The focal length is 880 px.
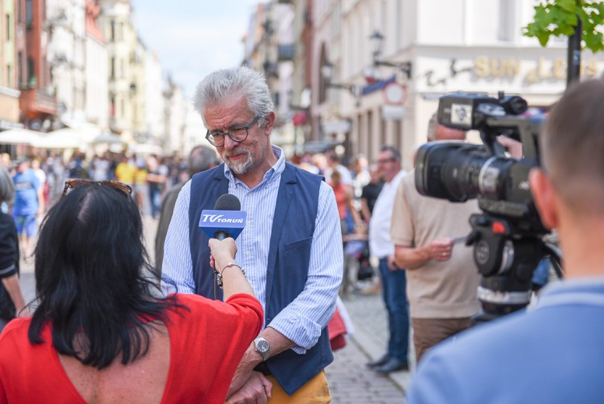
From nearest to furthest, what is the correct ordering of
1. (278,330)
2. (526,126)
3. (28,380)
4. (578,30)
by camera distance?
(526,126)
(28,380)
(278,330)
(578,30)

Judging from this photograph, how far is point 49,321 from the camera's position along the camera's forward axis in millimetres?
2342

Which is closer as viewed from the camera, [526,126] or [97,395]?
[526,126]

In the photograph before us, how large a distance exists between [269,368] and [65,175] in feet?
70.1

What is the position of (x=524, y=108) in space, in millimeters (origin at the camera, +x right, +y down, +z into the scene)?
(561, -236, 2229)

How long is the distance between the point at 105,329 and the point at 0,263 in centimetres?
304

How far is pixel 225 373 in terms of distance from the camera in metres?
2.55

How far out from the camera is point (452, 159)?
2182mm

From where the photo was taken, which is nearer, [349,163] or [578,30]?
[578,30]

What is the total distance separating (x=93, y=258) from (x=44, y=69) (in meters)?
50.5

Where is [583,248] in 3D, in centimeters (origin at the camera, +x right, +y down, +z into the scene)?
(42, 7, 132)

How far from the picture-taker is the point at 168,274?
333 cm

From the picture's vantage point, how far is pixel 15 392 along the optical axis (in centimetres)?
232

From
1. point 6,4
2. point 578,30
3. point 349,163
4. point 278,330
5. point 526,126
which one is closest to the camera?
point 526,126

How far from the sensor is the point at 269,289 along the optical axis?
3.23 meters

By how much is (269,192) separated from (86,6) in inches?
2806

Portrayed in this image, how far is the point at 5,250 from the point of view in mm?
5137

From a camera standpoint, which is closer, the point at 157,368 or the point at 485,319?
the point at 485,319

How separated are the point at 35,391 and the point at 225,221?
0.85 metres

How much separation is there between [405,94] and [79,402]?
1958 centimetres

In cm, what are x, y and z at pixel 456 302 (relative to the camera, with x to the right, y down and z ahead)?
(87, 57, 501)

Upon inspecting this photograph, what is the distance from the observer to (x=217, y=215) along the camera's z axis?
2906 mm

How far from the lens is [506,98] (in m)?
2.23
